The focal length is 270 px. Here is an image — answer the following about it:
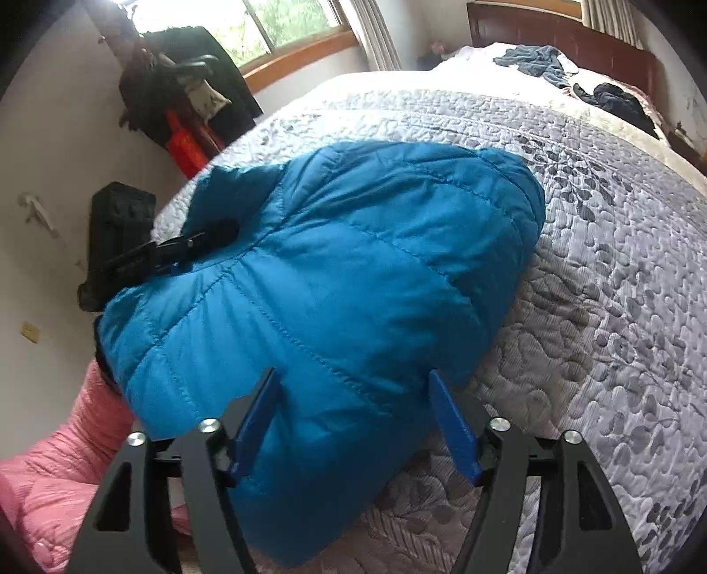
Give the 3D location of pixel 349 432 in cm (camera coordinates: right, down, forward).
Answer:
(-0.2, 5.7, 10.7)

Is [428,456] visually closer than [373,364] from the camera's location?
No

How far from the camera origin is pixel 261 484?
9.6cm

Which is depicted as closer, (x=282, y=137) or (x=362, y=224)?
(x=362, y=224)

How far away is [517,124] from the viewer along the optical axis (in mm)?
316

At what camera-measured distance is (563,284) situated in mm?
182

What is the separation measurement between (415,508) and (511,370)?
12.1 cm

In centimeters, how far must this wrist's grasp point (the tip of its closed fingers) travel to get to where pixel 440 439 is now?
9.1

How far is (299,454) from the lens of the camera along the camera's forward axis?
102mm

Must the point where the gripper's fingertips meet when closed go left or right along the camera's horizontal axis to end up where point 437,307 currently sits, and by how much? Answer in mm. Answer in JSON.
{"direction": "right", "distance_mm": 39}

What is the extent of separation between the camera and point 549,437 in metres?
0.134

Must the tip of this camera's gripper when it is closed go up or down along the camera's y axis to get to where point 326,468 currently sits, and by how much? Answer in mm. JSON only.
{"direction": "down", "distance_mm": 38}

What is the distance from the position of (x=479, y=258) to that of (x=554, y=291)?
114mm

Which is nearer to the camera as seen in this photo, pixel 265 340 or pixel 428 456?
pixel 265 340

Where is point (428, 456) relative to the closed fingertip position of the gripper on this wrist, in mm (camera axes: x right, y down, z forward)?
(51, 72, 31)

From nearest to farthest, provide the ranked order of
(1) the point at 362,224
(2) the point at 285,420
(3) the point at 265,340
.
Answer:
1. (2) the point at 285,420
2. (3) the point at 265,340
3. (1) the point at 362,224

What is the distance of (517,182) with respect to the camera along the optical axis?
0.488 feet

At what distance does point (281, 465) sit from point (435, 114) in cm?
52.5

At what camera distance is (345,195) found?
170 millimetres

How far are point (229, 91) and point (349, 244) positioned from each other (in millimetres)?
1260

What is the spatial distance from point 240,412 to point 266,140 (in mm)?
614

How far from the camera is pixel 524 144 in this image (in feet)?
0.941

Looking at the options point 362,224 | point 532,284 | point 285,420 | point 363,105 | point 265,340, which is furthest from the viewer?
point 363,105

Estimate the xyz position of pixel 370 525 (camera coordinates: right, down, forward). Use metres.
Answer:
(0.012, 0.165, 0.146)

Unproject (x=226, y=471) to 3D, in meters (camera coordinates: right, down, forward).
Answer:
(-0.036, 0.049, 0.059)

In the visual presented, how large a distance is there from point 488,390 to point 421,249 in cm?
11.4

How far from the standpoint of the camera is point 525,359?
16.9cm
